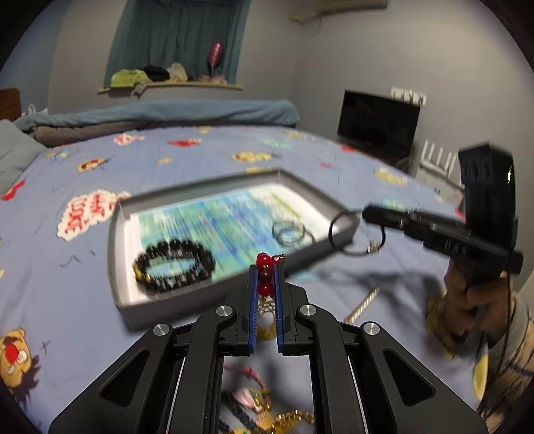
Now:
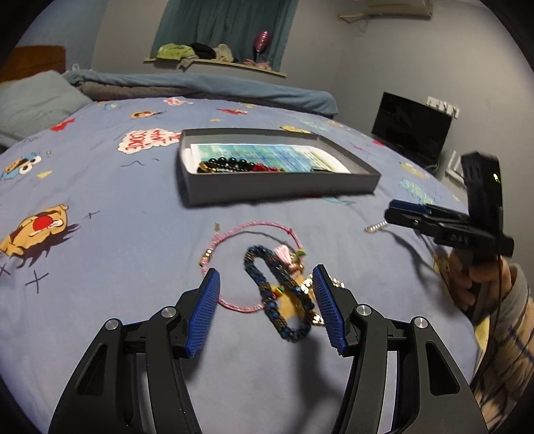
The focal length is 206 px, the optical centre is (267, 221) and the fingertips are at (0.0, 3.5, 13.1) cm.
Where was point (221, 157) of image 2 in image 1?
[161, 241]
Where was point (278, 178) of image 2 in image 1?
[228, 284]
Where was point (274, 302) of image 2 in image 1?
out of view
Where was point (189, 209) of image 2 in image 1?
[132, 334]
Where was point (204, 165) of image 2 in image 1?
[138, 267]
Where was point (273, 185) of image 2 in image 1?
[222, 290]
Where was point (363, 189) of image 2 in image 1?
[340, 242]
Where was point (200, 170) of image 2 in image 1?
[135, 277]
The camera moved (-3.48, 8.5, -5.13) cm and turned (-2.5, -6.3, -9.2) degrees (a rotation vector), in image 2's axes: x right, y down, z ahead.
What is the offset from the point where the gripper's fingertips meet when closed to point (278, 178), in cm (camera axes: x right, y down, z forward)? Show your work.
In image 1: (228, 284)
Lens distortion: small
Without the rotation = (228, 284) rotated by (2.5, 6.3, 9.2) degrees = (243, 268)
Shift in y = 268 - 178 = 90 px
Pixels from centre = 268 - 221 = 47 px
Depth = (focal length * move down - pixels from centre * move ahead) / shift = (206 * 8.5 - 47 * (-5.13)) / 90 = (1751 - (-241.11)) / 90 = 1992.11 / 90 = 22.1 cm
Right of the camera = (x - centre x) * depth / focal length = (278 - 267) * 22.1 / 206 = 1.2 cm
Down from the camera = (y - centre y) * depth / focal length = (178 - 221) * 22.1 / 206 = -4.6 cm
From the fingertips = (right, down, depth) - fingertips = (1.2, -4.6, 22.1) - (0.0, 3.5, 13.1) = (1.2, -8.1, 9.0) cm
Between the fingers? no
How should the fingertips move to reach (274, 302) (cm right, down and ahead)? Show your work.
In image 1: out of view, so can't triangulate
Depth ~ 12.7 cm
Right of the camera ~ 0.5 cm
Down from the camera ~ 5.3 cm
From the fingertips = (right, down, depth) - fingertips = (0.5, 5.3, 12.7) - (0.0, 3.5, 13.1) = (0.5, 1.8, -0.4) cm
Between the fingers? maybe
